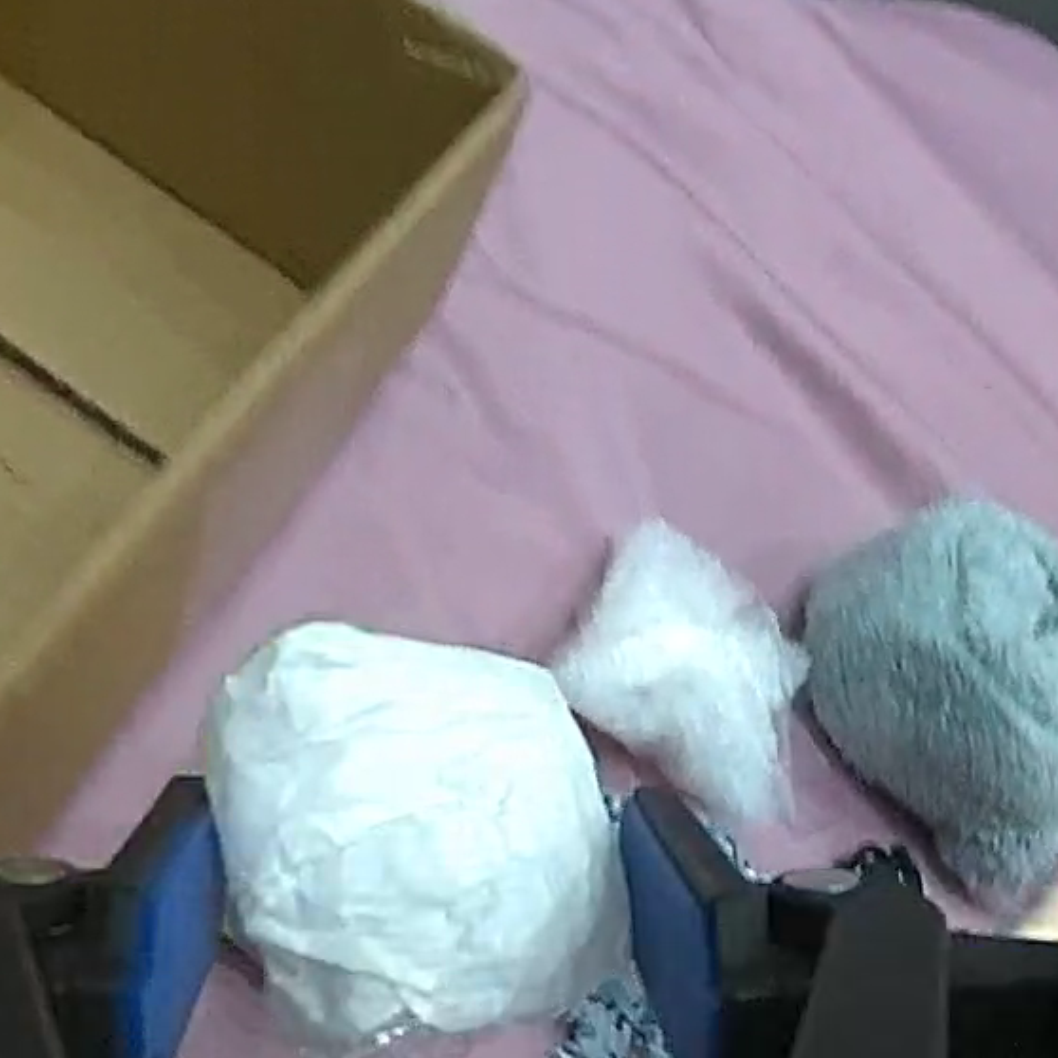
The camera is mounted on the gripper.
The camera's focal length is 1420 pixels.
Planning a pinch grasp on the small white plastic bag @ (681, 666): how wide is it in centimetres? Round it. Just the number.
=> 6
Locate a grey fluffy ball with one point.
=> (985, 685)
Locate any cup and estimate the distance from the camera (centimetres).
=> Cup not visible.
Any pink bed sheet in view? (yes/no)
=> Yes.
Where in the image can you see a crumpled white paper ball?
=> (410, 829)
